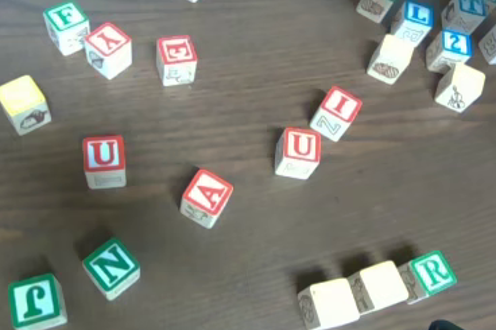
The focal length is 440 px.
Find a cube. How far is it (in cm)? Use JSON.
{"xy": [20, 96], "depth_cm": 34.1}
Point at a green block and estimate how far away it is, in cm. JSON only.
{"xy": [111, 264], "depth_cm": 29.7}
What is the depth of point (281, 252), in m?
0.348
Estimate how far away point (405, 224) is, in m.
0.375
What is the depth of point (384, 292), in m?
0.313
